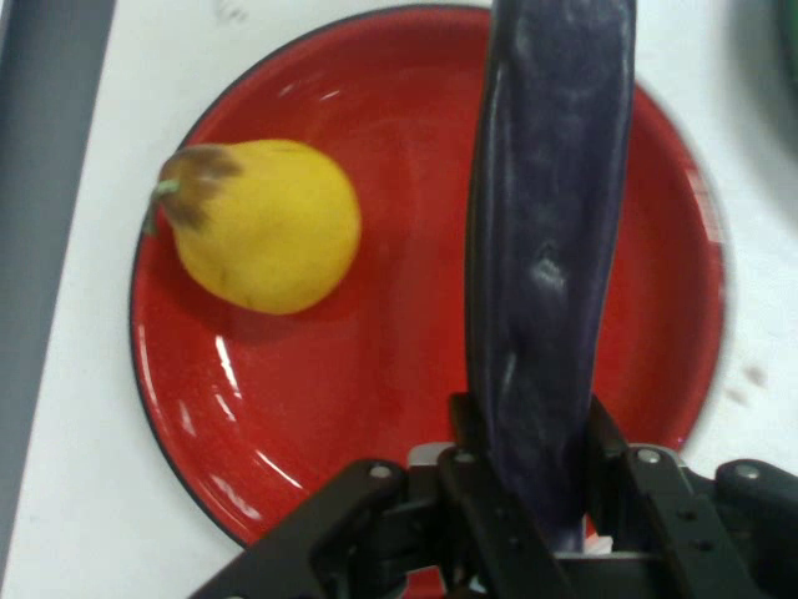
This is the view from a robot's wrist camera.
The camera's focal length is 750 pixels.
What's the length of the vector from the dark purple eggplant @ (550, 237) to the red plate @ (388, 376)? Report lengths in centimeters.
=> About 18.9cm, straight-line.
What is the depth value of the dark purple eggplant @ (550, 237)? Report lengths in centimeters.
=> Depth: 15.6cm.
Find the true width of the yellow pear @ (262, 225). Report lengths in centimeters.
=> Around 8.1cm across.
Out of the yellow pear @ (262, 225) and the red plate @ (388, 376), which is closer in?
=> I'd say the yellow pear.
